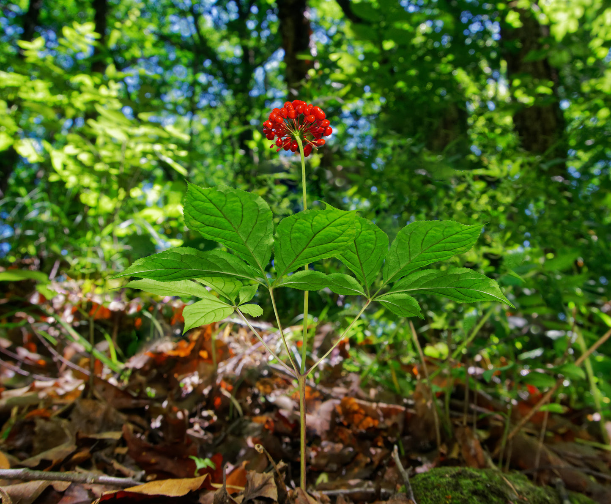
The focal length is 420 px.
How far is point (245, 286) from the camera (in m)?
0.283
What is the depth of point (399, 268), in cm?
28.3
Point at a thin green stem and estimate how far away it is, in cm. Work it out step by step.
Position in the image: (306, 266)
Edges: (297, 135), (304, 372)
Span in the image = √((304 - 297)² + (372 - 135)²) = 237 px
Real span ≈ 15.4 cm
Depth = focal length · real span / span in the image = 420 · 15.4 / 237 = 27.3 cm
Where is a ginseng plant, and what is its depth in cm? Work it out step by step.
Position in the image: (300, 255)
Edges: (119, 274), (495, 283)
Span in the image = √((495 - 119)² + (283 - 274)²) = 376 px
Real span ≈ 23.9 cm
Depth = focal length · real span / span in the image = 420 · 23.9 / 376 = 26.7 cm
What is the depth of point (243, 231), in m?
0.256
